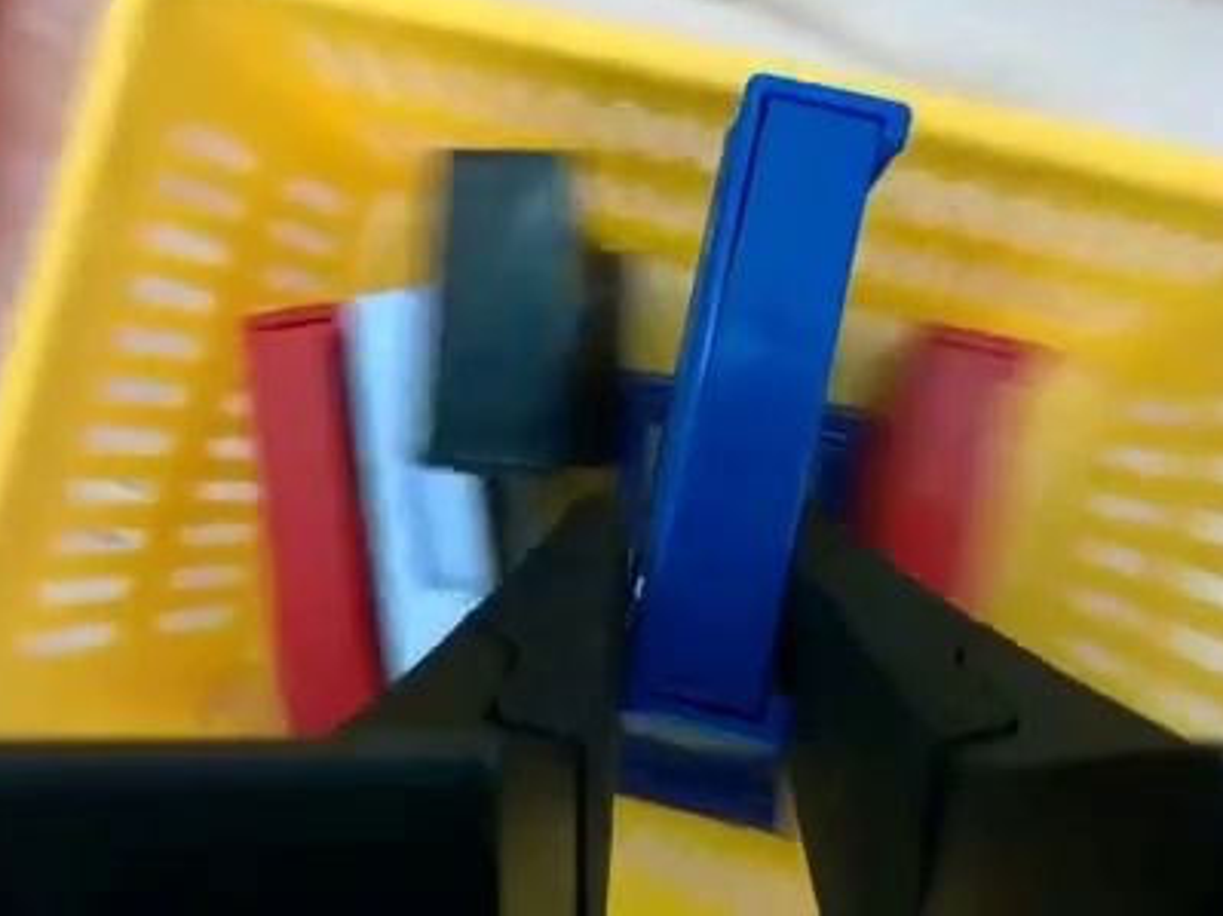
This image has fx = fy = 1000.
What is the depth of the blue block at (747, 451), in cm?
8.9
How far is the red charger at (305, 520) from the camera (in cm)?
13.7
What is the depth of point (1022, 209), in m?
0.115
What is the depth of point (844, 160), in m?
0.091
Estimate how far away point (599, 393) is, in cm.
13.2
